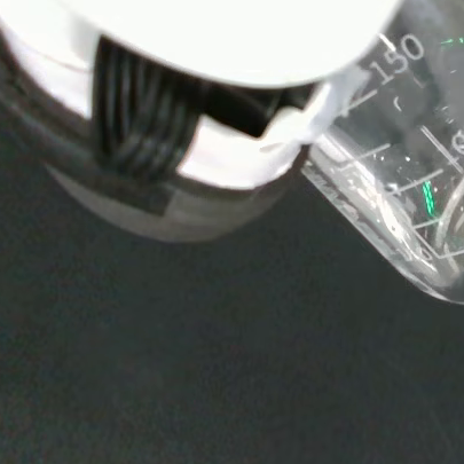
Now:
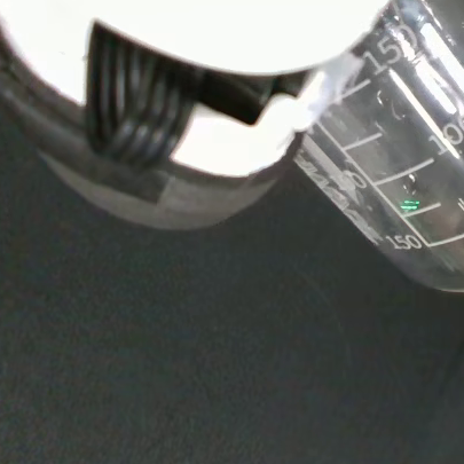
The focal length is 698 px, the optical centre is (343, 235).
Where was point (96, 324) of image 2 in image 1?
[140, 414]
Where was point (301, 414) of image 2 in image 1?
out of view
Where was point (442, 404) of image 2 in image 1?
out of view
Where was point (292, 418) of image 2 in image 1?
out of view
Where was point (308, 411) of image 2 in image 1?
out of view
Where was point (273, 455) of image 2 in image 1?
out of view
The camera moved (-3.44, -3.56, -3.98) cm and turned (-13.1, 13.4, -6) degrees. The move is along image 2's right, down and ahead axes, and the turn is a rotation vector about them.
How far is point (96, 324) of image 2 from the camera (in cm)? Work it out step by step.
In image 1: (140, 414)
Lens distortion: small
Without the rotation = (140, 414) rotated by (13.1, -13.4, 6) degrees = (-56, 227)
Parallax in x = -56 - 96 = -152 px
Pixels from centre = -56 - 343 = -399 px
Depth = (focal length × move right - pixels from centre × move ahead) / parallax = (698 × (-3.44) - (-399) × (-3.98)) / (-152) = (-2401.12 - 1588.02) / (-152) = -3989.14 / (-152) = 26.2 cm
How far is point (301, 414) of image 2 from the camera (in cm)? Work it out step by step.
In image 1: out of view, so can't triangulate
Depth ≈ 31.9 cm
